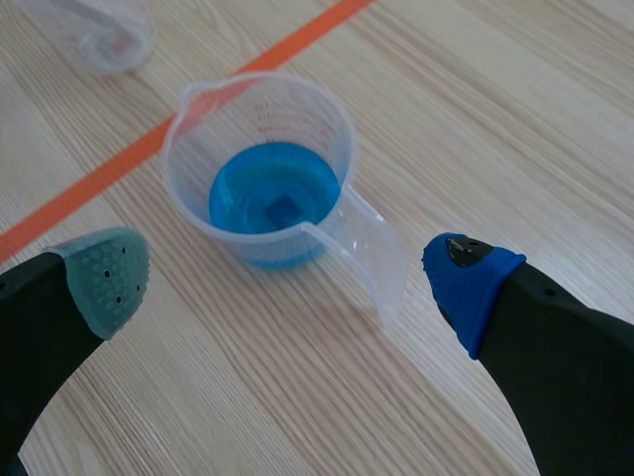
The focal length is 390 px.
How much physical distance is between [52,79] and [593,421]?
40.8 centimetres

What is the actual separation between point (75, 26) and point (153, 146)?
0.155m

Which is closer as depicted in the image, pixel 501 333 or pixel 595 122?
pixel 501 333

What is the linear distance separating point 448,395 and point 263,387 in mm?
110

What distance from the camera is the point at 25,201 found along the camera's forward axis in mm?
281

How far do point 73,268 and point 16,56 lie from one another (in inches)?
14.19

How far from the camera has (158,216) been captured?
0.274 meters

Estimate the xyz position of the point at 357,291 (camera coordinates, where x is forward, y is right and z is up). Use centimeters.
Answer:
(25.0, 2.2, -3.5)

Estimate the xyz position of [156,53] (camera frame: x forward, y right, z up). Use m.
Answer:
(0.326, -0.142, 0.155)

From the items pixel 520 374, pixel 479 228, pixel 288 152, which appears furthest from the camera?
pixel 479 228

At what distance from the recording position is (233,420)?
22.5cm

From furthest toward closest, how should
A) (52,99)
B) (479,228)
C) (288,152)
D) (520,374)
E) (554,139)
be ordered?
(52,99) > (554,139) > (479,228) > (288,152) > (520,374)

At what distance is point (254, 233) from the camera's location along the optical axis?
0.248 meters

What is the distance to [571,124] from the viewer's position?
0.960 feet

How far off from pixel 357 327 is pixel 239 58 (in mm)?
238

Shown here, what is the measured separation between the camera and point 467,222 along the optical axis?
26.6 centimetres

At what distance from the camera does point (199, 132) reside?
21.4cm

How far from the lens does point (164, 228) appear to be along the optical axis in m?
0.271

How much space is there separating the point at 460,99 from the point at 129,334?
0.292 metres

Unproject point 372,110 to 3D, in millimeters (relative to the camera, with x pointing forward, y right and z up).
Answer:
(301, 39, 97)

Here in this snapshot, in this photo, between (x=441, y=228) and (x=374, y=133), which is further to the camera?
(x=374, y=133)

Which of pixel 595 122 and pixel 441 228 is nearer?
pixel 441 228

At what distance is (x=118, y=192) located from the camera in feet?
0.923
